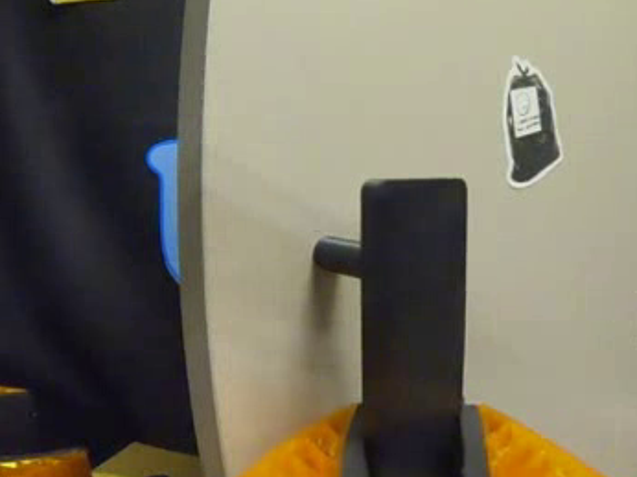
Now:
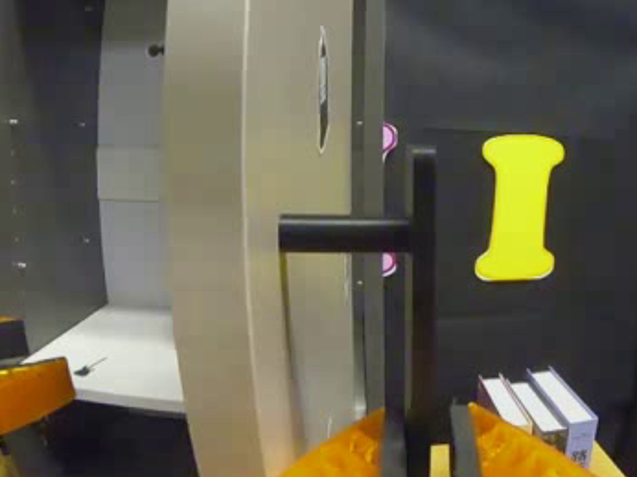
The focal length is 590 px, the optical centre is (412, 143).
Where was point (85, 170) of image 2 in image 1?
hidden
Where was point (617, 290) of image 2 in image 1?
out of view
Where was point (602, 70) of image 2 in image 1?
out of view
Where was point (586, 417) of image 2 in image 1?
out of view
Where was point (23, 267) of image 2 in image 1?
hidden
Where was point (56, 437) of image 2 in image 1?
out of view
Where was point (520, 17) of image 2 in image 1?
out of view
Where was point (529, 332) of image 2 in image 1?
out of view
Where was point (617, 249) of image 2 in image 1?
out of view
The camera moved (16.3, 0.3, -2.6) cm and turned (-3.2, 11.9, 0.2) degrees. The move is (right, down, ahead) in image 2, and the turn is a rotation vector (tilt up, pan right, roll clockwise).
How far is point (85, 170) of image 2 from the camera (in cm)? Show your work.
Same point in image 1: hidden, so can't triangulate
Depth: about 65.9 cm
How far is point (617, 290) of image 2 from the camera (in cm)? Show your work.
Same point in image 1: out of view, so can't triangulate
Depth: about 114.0 cm
